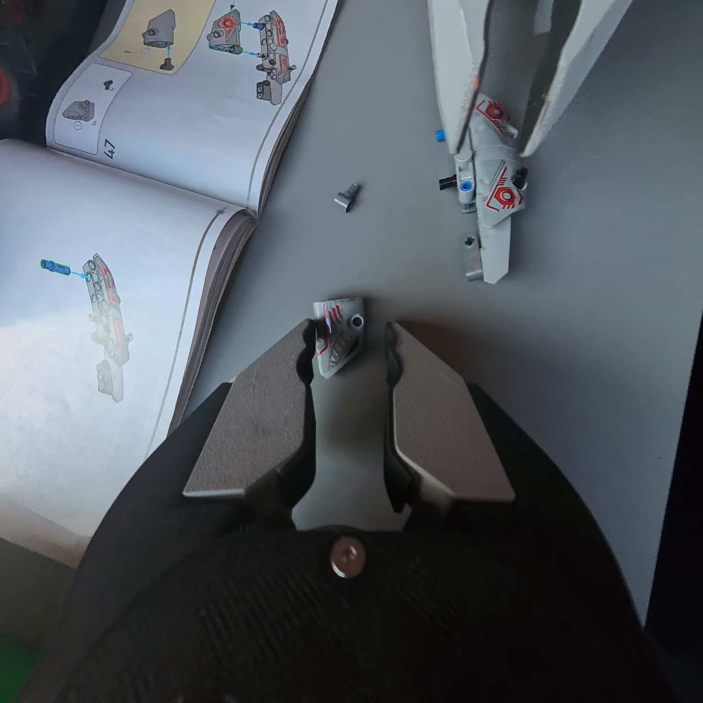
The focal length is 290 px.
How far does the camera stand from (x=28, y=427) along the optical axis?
0.490ft

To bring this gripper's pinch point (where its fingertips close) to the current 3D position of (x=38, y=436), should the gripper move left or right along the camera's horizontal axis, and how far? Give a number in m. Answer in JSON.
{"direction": "left", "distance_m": 0.157}

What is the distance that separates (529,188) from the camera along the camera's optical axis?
162 mm

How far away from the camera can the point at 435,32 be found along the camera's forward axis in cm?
9.9

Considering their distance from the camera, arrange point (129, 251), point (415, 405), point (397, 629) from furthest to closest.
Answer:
point (129, 251) → point (415, 405) → point (397, 629)

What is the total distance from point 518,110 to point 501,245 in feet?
0.304

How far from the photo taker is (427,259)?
0.159 metres

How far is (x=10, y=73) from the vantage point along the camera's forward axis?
0.148 metres

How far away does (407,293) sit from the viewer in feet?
0.516

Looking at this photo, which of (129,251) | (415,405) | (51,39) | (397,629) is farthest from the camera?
(51,39)

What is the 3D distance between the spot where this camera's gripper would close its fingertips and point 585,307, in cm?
12.2

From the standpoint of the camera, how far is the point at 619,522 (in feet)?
0.463

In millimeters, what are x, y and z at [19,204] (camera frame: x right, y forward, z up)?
(-160, 142, 71)

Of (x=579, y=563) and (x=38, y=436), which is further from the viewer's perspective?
(x=38, y=436)

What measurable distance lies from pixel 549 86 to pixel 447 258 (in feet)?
0.240

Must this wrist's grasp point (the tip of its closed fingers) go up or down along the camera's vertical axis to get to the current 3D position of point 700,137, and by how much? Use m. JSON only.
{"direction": "up", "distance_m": 0.103}

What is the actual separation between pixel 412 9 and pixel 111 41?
181 millimetres

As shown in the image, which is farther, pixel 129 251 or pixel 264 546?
pixel 129 251

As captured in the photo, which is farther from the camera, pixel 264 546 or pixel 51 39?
pixel 51 39

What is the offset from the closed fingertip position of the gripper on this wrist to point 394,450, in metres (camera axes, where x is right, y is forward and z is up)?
(0.011, -0.080, -0.039)

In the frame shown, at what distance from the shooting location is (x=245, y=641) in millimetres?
41

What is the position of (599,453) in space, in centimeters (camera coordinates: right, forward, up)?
(12.2, 14.5, -5.0)

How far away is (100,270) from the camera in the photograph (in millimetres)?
141

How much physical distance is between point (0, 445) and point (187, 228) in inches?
5.79

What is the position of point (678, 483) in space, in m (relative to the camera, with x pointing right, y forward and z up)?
(0.164, 0.148, -0.066)

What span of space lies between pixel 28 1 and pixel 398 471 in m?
0.278

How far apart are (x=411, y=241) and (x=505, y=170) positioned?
5.3cm
